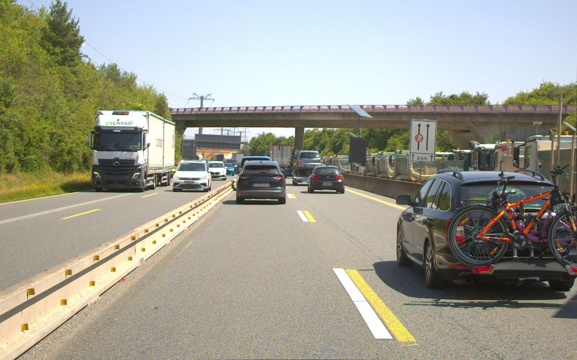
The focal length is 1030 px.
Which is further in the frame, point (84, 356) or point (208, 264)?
point (208, 264)

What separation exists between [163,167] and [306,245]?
119ft

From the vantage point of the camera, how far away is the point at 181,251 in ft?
57.4

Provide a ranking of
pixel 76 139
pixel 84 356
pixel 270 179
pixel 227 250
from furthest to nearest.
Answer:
1. pixel 76 139
2. pixel 270 179
3. pixel 227 250
4. pixel 84 356

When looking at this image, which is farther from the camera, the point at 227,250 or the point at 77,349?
the point at 227,250

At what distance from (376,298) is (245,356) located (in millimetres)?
3742

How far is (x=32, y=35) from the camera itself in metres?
70.8

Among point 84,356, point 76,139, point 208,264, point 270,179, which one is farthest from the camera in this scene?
point 76,139

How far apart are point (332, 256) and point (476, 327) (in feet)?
22.6

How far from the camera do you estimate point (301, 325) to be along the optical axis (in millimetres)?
9706

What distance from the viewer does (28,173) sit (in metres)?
52.2

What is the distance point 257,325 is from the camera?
9.59 meters

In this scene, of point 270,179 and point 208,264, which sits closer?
point 208,264

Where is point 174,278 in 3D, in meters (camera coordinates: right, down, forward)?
(-1.47, 1.32, 13.42)

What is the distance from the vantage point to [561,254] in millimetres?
10652

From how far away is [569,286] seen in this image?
10335 millimetres

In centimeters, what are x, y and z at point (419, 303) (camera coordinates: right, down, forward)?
(145, 139, 1129)

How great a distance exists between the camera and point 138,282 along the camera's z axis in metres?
12.9

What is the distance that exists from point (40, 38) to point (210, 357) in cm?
6574

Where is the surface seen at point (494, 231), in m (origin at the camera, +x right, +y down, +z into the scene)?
(2.19, 0.58, 10.82)

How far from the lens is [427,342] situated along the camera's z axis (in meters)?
8.84

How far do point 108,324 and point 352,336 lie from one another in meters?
2.31

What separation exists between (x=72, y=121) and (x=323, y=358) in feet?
189
